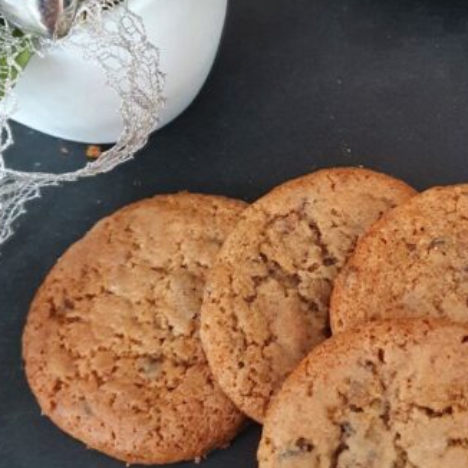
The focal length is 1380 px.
Of the spot at (50, 214) and the spot at (424, 335), the one farther from the camera is the spot at (50, 214).
In camera coordinates, the crinkle cookie @ (132, 332) has a depth of 42.1 centimeters.
From the viewpoint of this photo, the ceramic planter is 41.1 centimeters away.
Seen from the camera, the spot at (49, 454) lies at a depth of 43.0 centimeters.
The range from the camera to the spot at (447, 333) is 38.4 centimeters.
Between the crinkle cookie @ (132, 332) and the ceramic planter @ (85, 85), the distance is 7.6 centimeters.
The actual distance between the spot at (424, 335) and the spot at (50, 214) is close to 15.2 centimeters.
